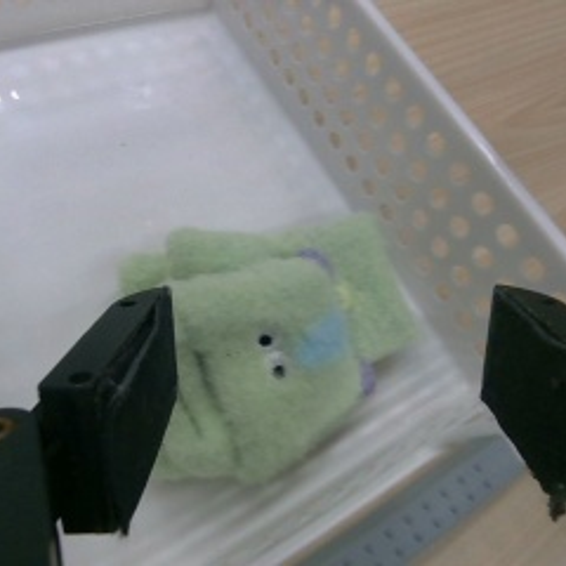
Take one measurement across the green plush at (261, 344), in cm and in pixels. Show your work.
Real size ≈ 7.2 cm
Edges: (255, 482), (266, 261)
Size in the image = √((266 - 255)² + (482 - 261)²) = 221 px
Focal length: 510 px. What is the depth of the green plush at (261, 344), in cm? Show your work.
Distance = focal length · real size / size in the image = 510 · 7.2 / 221 = 16.6 cm
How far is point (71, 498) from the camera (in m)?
0.069
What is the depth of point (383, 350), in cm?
20.3
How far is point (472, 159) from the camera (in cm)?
18.7
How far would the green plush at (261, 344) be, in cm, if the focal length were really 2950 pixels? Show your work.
Distance = focal length · real size / size in the image = 2950 · 7.2 / 221 = 96.1 cm
